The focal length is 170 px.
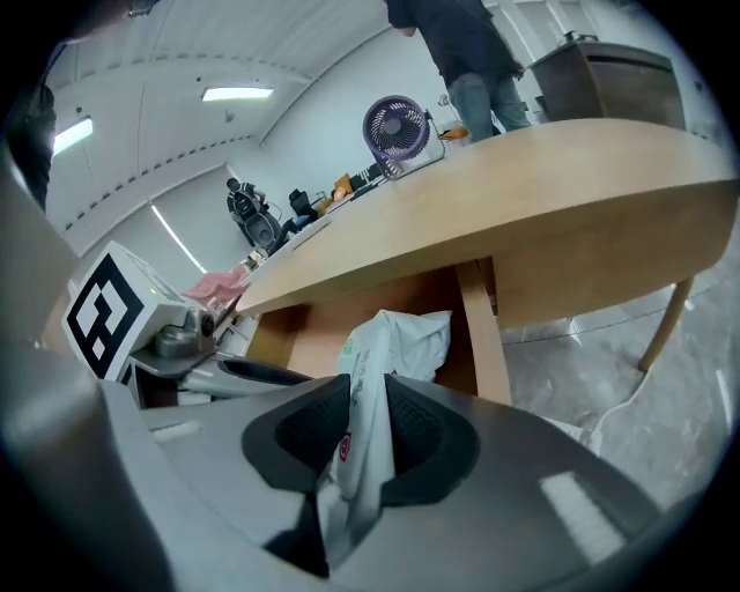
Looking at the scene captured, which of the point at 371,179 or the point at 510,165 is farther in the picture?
the point at 371,179

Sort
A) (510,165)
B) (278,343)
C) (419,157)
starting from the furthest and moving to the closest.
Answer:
(419,157), (278,343), (510,165)

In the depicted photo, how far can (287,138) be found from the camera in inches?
111.99

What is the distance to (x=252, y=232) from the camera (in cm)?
211.5

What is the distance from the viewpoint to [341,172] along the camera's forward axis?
3.21 m

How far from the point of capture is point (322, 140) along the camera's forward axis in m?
2.79

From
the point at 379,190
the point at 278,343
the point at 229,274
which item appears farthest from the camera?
the point at 229,274

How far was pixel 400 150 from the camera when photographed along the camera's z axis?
335 mm

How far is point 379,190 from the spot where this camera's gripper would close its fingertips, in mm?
409

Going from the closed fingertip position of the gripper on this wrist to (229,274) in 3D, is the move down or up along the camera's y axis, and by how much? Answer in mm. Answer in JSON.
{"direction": "up", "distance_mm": 281}

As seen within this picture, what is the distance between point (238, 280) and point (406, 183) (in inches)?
96.91

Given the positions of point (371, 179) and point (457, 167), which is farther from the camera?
point (371, 179)

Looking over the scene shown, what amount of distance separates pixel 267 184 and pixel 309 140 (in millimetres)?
1319

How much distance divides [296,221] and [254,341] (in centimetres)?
370.0

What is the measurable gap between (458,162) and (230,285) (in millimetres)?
2713

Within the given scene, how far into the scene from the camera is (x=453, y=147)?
2.24 metres

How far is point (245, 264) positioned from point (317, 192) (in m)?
2.23

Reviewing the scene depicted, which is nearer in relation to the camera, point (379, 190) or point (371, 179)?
point (379, 190)

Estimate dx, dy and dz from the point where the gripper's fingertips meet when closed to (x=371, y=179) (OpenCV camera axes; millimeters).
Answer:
(97, -2221, 2971)

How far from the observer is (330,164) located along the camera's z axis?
313.0 cm

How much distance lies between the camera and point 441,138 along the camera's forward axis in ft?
6.67

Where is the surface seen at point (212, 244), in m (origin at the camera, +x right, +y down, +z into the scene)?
(-2.734, -0.818, 2.436)

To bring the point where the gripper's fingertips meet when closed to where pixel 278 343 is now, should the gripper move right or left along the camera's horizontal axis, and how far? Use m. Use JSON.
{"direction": "left", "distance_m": 0.158}

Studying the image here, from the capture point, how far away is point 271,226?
2.11 meters

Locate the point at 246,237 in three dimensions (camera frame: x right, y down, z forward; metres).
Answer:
(-2.260, -1.001, 2.838)

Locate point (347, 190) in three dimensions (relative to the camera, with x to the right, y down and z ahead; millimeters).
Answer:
(-392, -2008, 3195)

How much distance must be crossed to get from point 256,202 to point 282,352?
2532 mm
